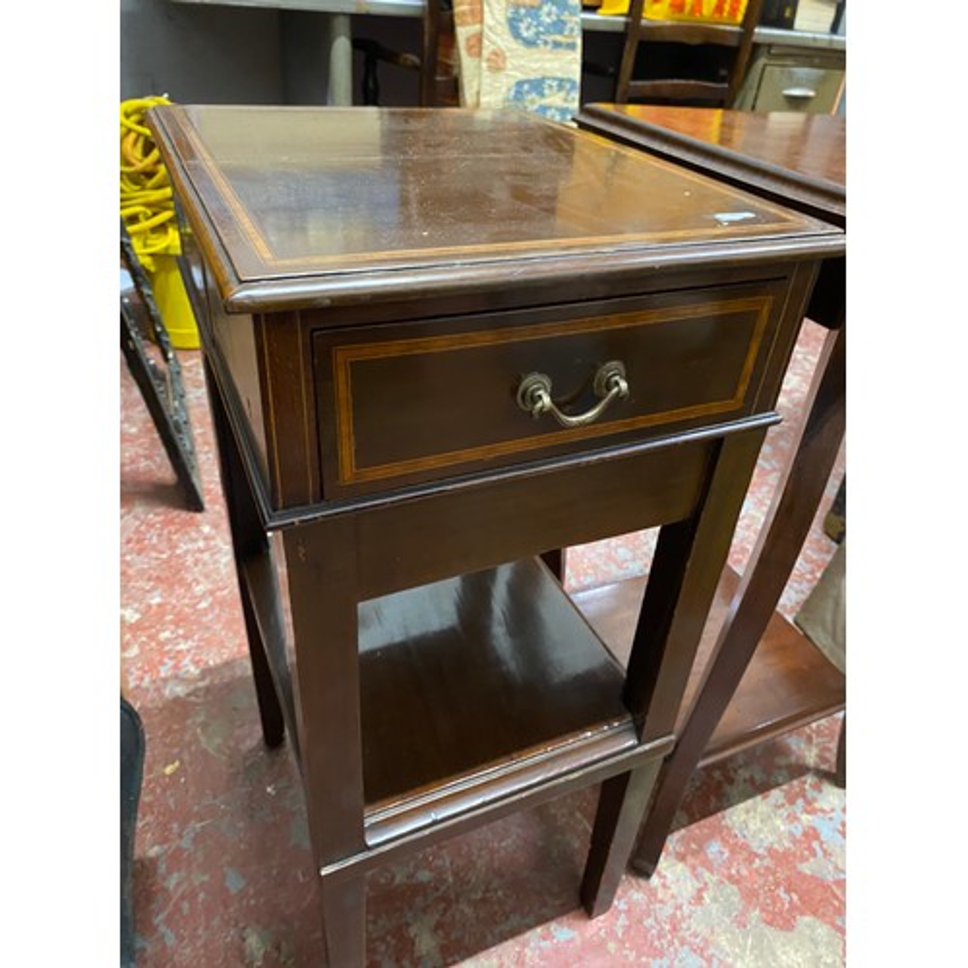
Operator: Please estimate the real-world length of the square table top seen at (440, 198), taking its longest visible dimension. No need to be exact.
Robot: Roughly 43cm at its longest.
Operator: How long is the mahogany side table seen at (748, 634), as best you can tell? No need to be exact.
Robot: Probably 66cm.
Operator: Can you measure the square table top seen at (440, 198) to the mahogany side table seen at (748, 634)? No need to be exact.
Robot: Around 47cm.
